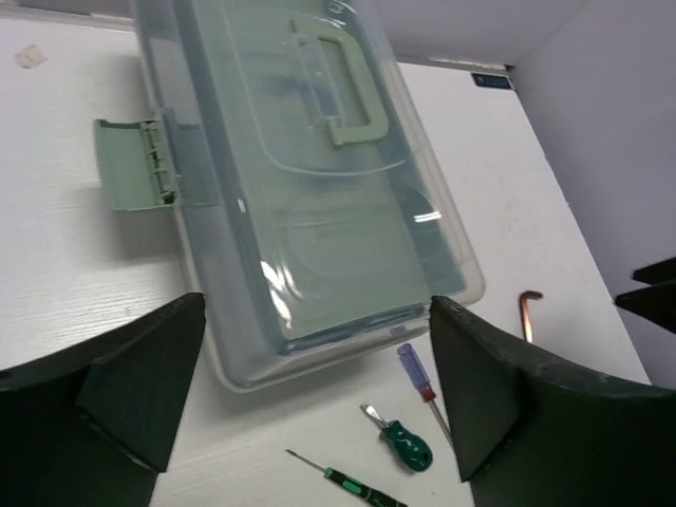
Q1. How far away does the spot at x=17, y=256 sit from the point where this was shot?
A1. 38.4cm

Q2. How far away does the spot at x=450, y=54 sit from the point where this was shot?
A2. 79.5cm

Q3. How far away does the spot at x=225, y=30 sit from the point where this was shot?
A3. 31.3cm

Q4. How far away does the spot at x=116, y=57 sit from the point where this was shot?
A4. 49.6cm

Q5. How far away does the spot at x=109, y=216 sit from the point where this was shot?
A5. 43.0cm

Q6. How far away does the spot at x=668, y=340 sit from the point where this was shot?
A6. 72.0cm

